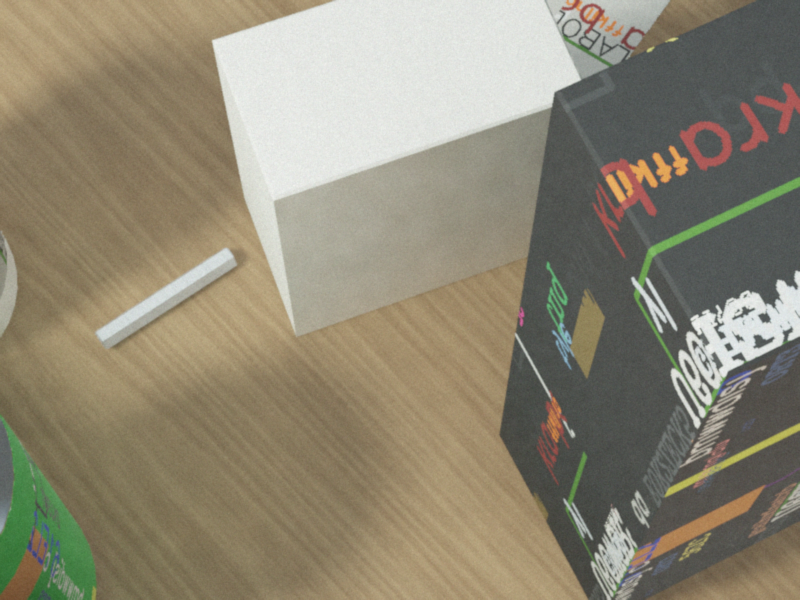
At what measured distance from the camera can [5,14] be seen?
57.8 centimetres

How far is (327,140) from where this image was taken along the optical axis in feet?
1.475

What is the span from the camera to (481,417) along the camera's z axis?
0.527 m

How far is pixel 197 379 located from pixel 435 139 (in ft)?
0.412

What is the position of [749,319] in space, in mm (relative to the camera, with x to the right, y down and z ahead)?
(60, 3, 309)

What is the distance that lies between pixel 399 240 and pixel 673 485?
14.9 cm

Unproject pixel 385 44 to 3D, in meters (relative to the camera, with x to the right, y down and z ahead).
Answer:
(-0.004, -0.066, 0.460)

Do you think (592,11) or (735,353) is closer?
(735,353)

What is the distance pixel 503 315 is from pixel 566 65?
0.105 meters

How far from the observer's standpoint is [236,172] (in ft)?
1.827

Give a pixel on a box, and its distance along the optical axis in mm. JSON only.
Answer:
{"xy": [391, 143], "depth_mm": 449}

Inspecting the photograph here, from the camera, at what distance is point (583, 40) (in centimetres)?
57.2

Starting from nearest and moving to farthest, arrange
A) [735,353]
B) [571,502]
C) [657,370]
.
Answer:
[735,353]
[657,370]
[571,502]

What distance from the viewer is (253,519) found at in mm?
517

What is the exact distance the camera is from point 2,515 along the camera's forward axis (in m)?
0.394

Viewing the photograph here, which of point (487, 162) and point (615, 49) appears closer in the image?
point (487, 162)

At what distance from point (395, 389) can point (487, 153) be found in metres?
0.095

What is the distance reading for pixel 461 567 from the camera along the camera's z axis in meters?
0.511
